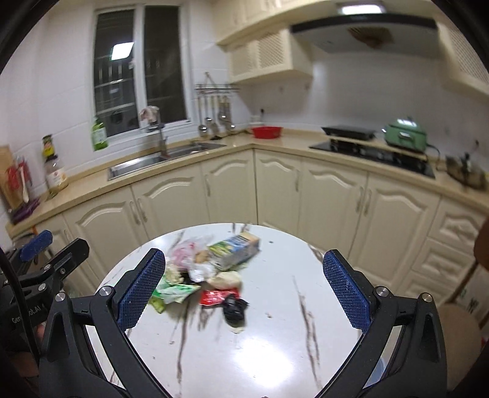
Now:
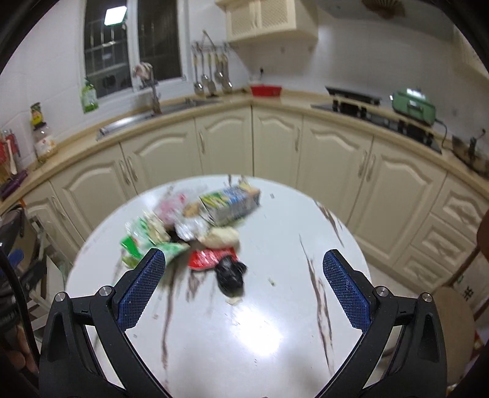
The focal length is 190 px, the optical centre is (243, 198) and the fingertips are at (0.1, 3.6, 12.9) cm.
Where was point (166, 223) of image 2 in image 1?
[180, 268]
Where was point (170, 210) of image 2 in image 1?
[183, 257]
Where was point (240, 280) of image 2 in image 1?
[242, 313]
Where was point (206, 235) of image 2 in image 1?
[214, 277]
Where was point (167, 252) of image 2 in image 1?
[181, 291]
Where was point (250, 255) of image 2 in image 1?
[251, 294]
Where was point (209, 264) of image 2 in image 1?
[217, 301]
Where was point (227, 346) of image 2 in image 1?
[231, 365]
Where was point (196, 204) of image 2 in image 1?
[205, 252]
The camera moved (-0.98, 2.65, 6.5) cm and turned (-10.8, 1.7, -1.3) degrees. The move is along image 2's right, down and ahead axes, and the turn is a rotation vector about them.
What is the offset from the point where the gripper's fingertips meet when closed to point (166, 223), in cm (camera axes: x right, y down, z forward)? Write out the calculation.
In image 1: (180, 268)
Lens distortion: too large to triangulate
Estimated depth ≈ 29.7 cm
Right of the camera ≈ -12.9 cm
Down from the camera ≈ 4.2 cm
Offset = (right, down, depth) - fingertips = (-12.9, 4.2, 29.7) - (0.1, 3.6, 12.9) = (-13.0, 0.6, 16.8) cm
Between the fingers? no
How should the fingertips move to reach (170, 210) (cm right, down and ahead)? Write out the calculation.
In image 1: (183, 257)
Lens distortion: small
Corrected for the turn = (183, 257) rotated by (10.8, -1.7, 1.3) degrees = (178, 218)
Disparity in x = 178 - 170 = 8 px, too small to triangulate
Estimated depth ≈ 31.3 cm
Right of the camera ≈ -12.7 cm
Down from the camera ≈ 2.1 cm
Offset = (right, down, depth) - fingertips = (-12.7, 2.1, 31.3) - (0.1, 3.6, 12.9) = (-12.8, -1.5, 18.4) cm
Between the fingers? no
